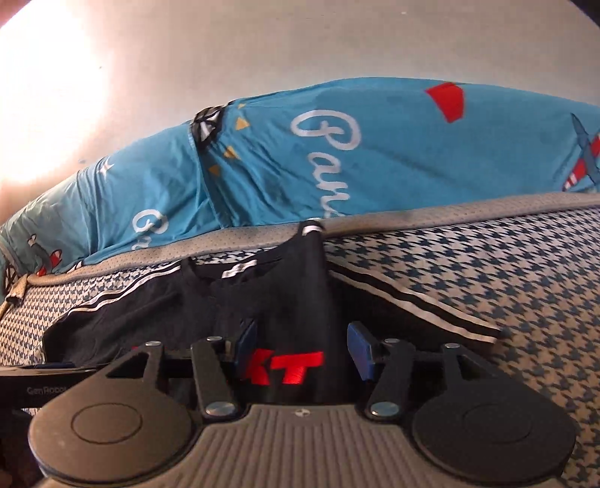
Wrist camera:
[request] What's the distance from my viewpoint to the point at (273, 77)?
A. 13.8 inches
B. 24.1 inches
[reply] A
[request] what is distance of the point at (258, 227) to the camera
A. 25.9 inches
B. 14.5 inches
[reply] B
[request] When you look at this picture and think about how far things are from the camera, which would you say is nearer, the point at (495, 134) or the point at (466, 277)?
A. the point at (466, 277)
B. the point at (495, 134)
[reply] A
